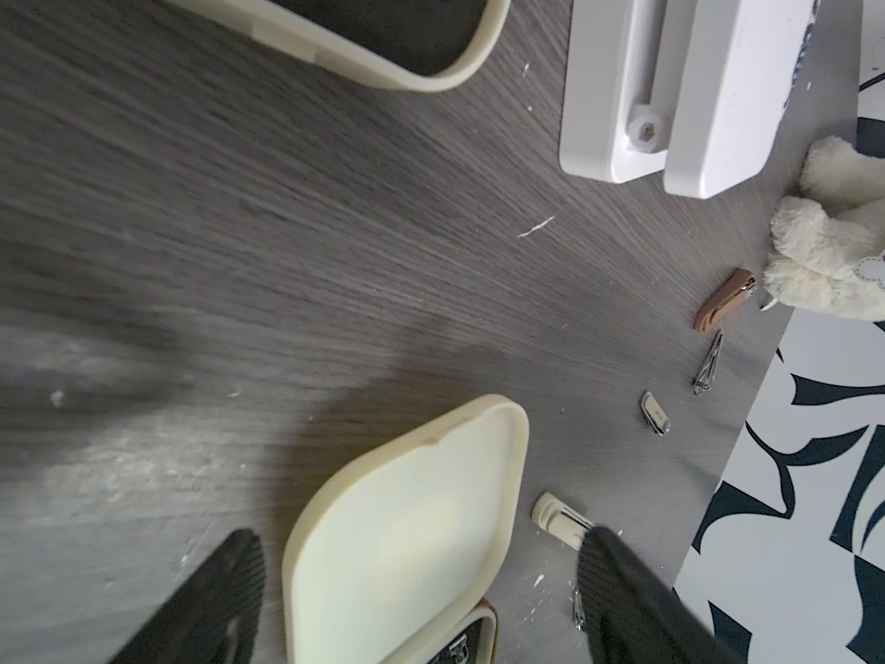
* **the lid left-right offset (cm; use signs: + is right):** -0.5
* **the lid observed depth (cm):** 15.9
